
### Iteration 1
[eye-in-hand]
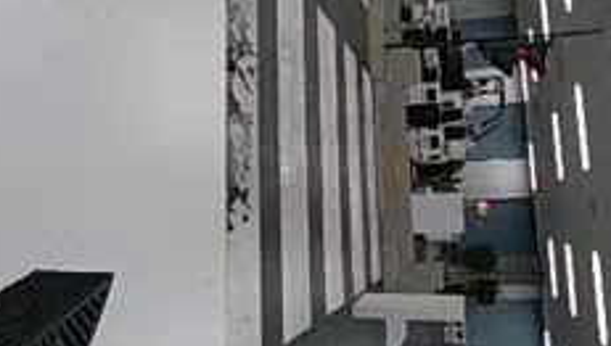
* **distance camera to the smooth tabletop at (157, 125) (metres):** 0.52
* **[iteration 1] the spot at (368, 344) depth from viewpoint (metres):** 5.56
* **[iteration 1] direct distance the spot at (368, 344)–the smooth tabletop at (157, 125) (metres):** 5.35

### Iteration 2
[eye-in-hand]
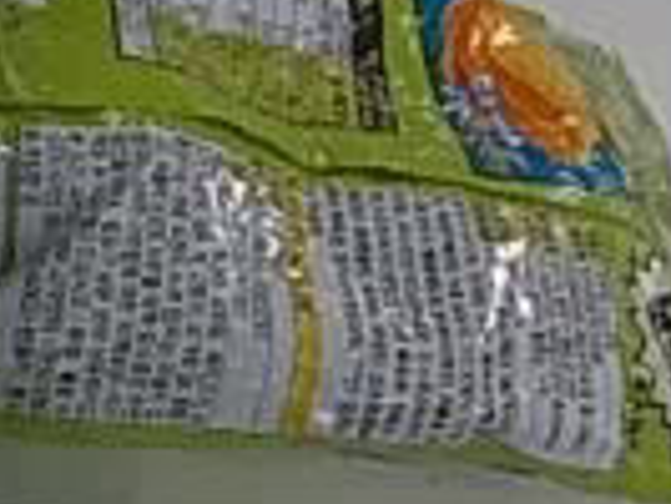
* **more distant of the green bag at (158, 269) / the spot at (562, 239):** spot at (562, 239)
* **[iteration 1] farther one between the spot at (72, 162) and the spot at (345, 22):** spot at (345, 22)
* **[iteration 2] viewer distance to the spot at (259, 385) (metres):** 0.20
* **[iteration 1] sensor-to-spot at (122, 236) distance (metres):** 0.47
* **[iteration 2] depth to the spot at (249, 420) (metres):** 0.20
